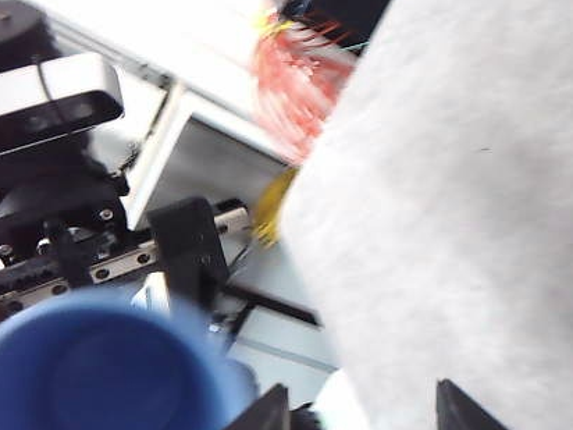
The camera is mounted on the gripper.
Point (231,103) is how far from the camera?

225.9 centimeters

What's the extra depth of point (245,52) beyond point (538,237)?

174.6 centimeters

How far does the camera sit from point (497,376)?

41.1 centimeters

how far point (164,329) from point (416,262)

39.8 centimeters

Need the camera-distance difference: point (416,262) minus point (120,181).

17.3 centimeters

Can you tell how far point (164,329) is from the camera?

19.1 centimeters

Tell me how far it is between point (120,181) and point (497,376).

27.3 centimeters

